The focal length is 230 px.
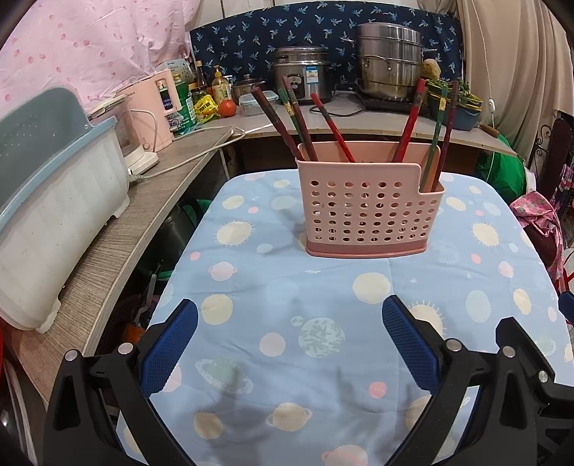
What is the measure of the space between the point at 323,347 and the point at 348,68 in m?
1.230

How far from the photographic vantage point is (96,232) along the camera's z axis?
296 millimetres

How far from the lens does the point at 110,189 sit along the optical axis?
306 mm

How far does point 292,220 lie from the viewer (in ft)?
1.269

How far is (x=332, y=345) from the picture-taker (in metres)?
0.228

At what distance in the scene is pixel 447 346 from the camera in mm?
61

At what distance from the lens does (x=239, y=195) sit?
0.468 meters

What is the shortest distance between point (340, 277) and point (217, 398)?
215 mm

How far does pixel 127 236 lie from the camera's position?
31.0cm

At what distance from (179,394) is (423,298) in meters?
0.320

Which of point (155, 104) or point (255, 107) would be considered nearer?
point (155, 104)

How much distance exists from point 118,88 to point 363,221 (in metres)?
0.884

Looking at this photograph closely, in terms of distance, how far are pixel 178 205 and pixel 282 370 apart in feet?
1.746

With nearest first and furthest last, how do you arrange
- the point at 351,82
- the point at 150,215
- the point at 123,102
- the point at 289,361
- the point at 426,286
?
the point at 289,361 < the point at 426,286 < the point at 150,215 < the point at 123,102 < the point at 351,82

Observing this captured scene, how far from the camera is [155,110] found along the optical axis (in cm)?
52.8

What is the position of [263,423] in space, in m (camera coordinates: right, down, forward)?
(-0.024, 0.194, 0.171)

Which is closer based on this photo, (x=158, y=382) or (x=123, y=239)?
(x=158, y=382)

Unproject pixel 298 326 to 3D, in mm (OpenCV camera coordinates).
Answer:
(13, 109, 250)

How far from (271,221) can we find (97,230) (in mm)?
320

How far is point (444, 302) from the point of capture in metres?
0.232

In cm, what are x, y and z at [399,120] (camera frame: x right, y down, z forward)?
(39.0, -39.1, 65.5)

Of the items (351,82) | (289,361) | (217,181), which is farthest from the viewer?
(351,82)
